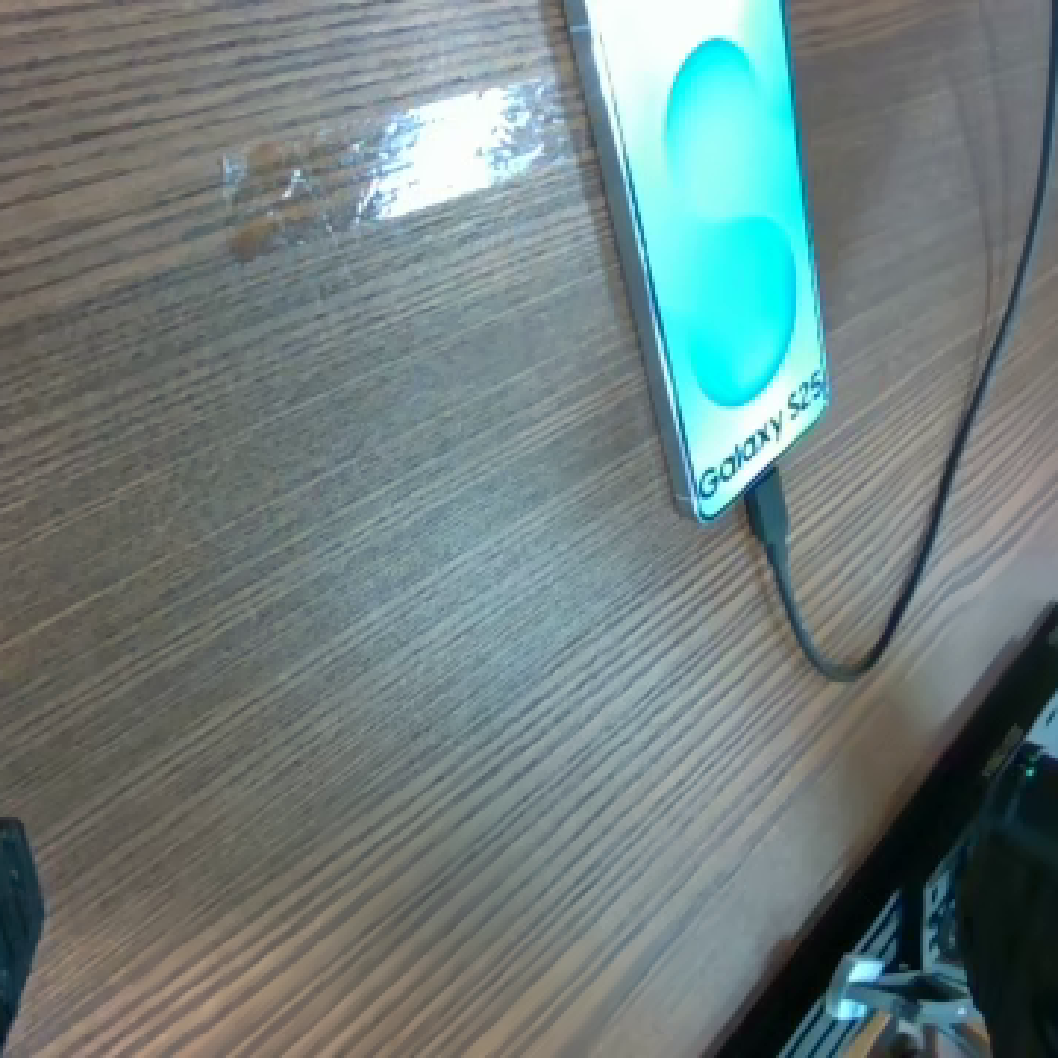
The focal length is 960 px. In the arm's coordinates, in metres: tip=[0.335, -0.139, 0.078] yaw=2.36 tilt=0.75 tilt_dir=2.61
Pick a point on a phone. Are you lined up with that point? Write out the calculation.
Phone: pixel (689, 77)
Going straight down, the gripper lands at: (129, 608)
Error right in the picture: about 0.140 m
Error up in the picture: about 0.099 m
Picture right, in the arm's axes = (cos(yaw), sin(yaw)) = (cos(2.36), sin(2.36)) = (-0.710, 0.704)
Picture up, in the arm's axes = (-sin(yaw), cos(yaw)) = (-0.704, -0.710)
Move = error right * picture right + error up * picture up = 0.140 * (-0.710, 0.704) + 0.099 * (-0.704, -0.710) = (-0.169, 0.028) m
Goal = tip + move = (0.335, -0.139) + (-0.169, 0.028) = (0.166, -0.111) m
Length of the move = sqrt((-0.169)^2 + 0.028^2) = 0.171 m
Lined up (within 0.02 m)? 0.171 >= 0.02, so no
